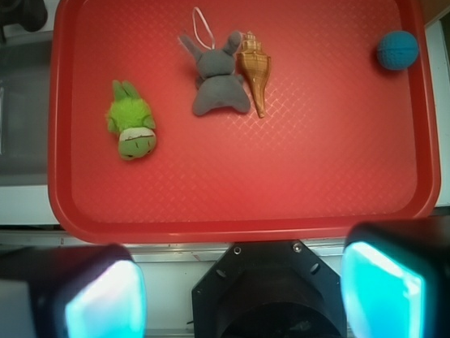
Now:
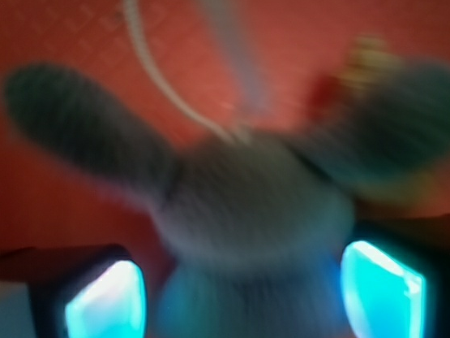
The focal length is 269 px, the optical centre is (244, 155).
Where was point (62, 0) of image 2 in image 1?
[167, 19]
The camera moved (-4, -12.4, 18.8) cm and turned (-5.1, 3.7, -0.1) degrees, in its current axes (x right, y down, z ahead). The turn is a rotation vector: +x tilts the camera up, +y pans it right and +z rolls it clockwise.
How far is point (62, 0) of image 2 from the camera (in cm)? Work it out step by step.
Same point in image 1: (167, 19)
Lens distortion: too large to triangulate
Depth by eye ≈ 9.0 cm
